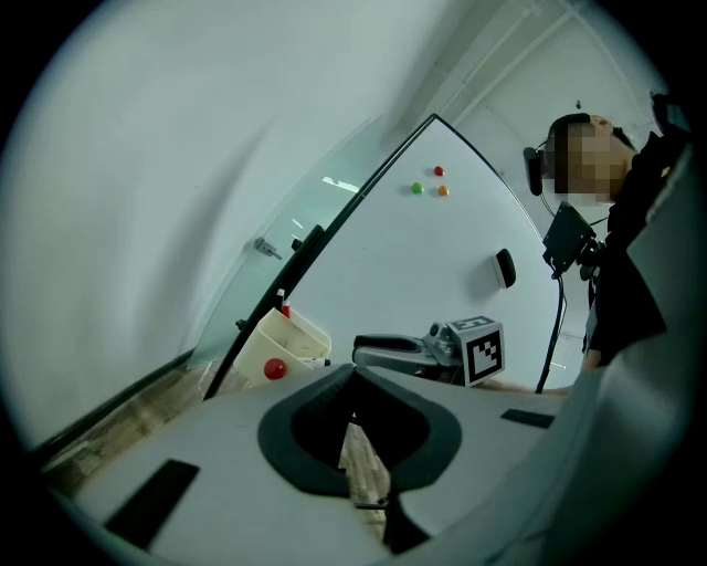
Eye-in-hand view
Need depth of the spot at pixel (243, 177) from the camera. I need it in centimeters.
50.9 centimeters

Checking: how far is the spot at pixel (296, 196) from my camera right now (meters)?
0.947 meters

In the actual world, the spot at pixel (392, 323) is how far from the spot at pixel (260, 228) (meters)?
0.903 meters

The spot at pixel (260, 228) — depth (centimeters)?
87.2 centimeters

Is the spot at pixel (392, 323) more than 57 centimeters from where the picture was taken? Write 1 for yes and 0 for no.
0

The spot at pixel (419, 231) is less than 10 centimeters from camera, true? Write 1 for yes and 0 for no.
0

